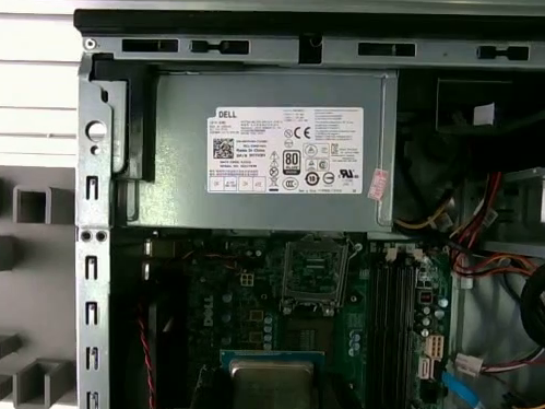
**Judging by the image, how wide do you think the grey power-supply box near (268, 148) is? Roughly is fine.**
approximately 78 mm

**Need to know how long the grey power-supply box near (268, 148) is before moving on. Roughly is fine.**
approximately 118 mm

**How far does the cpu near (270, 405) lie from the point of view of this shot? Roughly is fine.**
approximately 153 mm

